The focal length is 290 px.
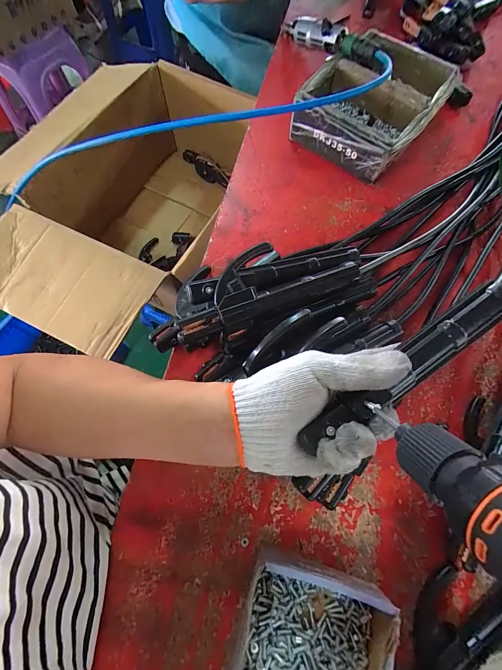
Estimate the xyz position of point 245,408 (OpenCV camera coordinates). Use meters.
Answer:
(-0.004, 0.055, 0.220)

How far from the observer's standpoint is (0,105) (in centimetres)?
129.3

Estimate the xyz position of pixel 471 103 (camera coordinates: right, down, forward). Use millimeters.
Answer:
(406, -426, 541)

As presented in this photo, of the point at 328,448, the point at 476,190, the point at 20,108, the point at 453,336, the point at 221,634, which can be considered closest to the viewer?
the point at 328,448

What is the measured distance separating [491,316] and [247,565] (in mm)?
321

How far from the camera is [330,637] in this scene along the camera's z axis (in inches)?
10.74

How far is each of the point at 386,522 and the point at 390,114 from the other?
1.958ft

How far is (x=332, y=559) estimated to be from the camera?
0.30 meters

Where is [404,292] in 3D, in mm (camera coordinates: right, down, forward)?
(211, -58, 403)

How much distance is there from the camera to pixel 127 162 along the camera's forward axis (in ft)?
2.43

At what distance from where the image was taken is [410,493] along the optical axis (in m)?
0.33

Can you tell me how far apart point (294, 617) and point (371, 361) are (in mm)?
260

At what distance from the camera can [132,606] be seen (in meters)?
0.28

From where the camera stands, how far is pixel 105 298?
48.0cm

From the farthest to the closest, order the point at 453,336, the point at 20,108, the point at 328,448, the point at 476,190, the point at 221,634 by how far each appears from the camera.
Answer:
the point at 20,108, the point at 476,190, the point at 221,634, the point at 453,336, the point at 328,448

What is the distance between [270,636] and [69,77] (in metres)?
1.96

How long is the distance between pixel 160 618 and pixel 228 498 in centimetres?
11.9

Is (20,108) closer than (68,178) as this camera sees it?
No

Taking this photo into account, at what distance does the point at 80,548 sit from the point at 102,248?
1.405 feet

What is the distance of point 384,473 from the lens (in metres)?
0.33

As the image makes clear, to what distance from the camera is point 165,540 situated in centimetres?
30.3

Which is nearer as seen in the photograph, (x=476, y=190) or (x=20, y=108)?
(x=476, y=190)

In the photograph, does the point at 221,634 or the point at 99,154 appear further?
the point at 99,154
